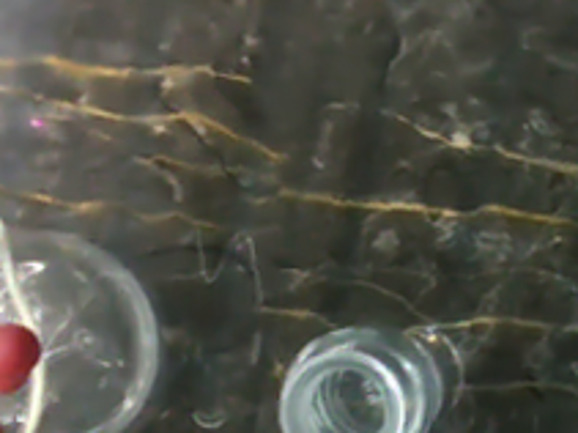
Input: Report the depth value at the surface at (130, 368).
Output: Roughly 17.2 in.
Input: Judging from the image, how far is the surface at (576, 302) from the surface at (141, 179)?
Output: Best guess: 6.1 in.
Input: How far from the camera would you say the surface at (184, 393) is?
Output: Roughly 17.2 in from the viewpoint.
Input: Give me the range from the camera to the surface at (313, 237).
Output: 16.9 in.
Input: how far between the surface at (130, 368) and the surface at (557, 267)
Output: 5.9 in
